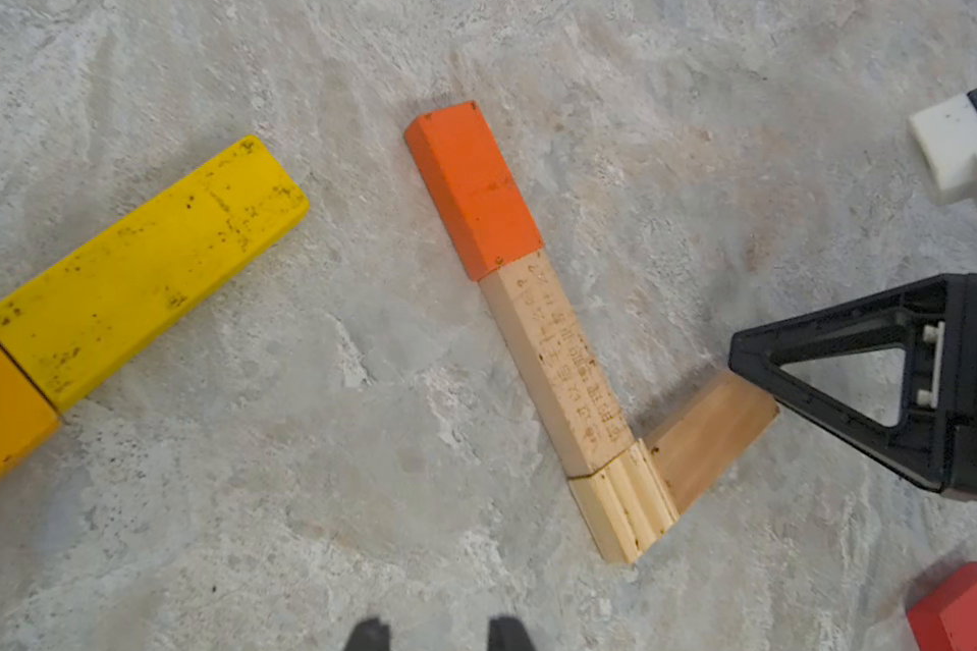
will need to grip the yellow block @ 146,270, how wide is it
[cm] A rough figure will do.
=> 3 centimeters.
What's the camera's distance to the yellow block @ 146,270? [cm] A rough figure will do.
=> 19 centimeters.
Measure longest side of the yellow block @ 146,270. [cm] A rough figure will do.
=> 9 centimeters.
